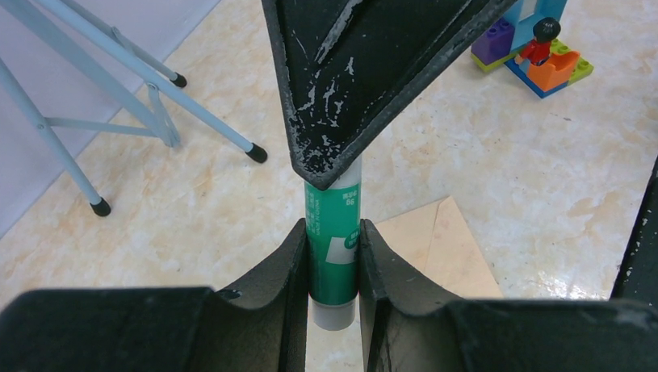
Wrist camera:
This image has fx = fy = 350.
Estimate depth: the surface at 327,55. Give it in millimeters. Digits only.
84
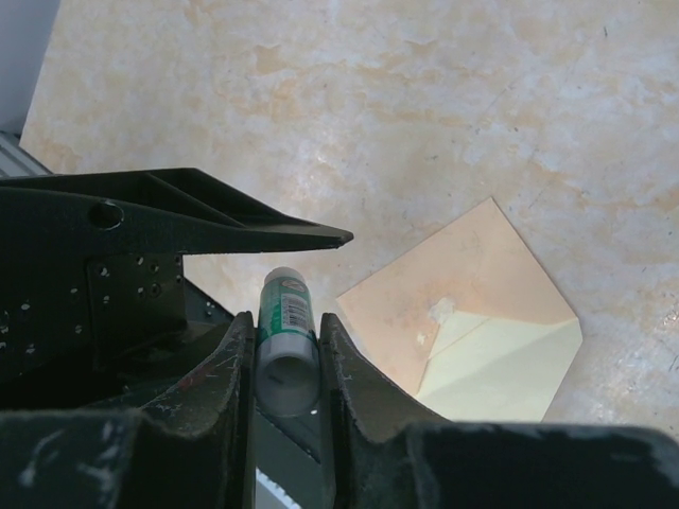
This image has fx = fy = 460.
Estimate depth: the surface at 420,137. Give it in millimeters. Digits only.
392
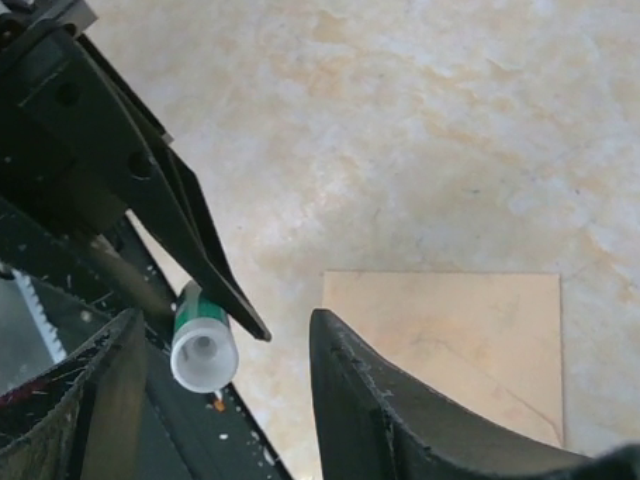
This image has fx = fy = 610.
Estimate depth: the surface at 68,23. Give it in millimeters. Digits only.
161
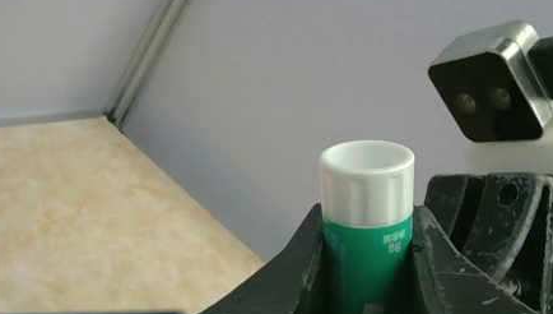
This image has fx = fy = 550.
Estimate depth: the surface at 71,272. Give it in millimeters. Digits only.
635
